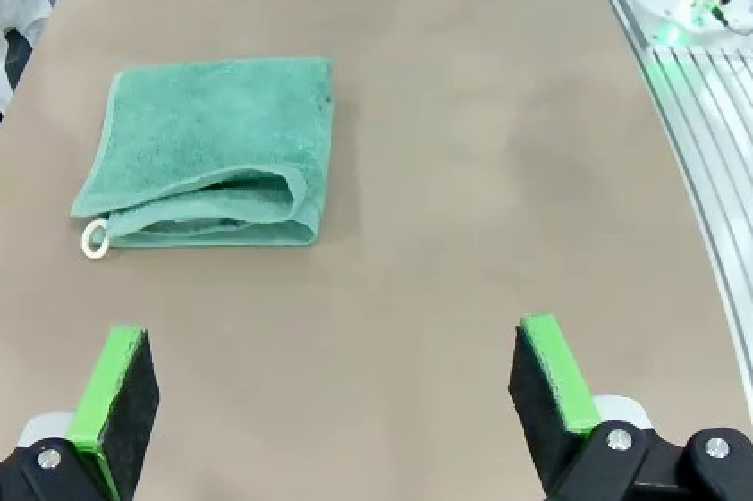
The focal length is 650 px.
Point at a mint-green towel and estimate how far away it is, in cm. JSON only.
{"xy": [213, 158], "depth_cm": 51.1}
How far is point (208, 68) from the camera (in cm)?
57.4
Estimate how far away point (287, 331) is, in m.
0.420
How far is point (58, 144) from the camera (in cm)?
53.2
